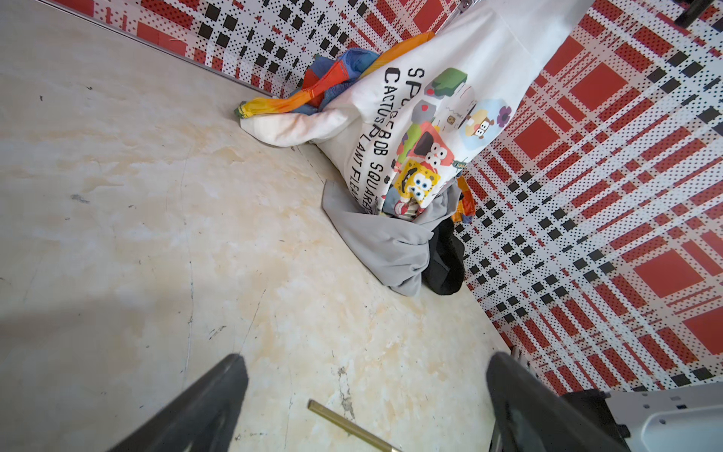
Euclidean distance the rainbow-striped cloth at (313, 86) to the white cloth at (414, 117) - 210 mm
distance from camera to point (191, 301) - 221 mm
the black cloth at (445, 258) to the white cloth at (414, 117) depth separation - 125 mm
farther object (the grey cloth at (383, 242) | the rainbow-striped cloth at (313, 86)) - the rainbow-striped cloth
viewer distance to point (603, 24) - 541 mm
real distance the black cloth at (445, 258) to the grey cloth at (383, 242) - 182 mm
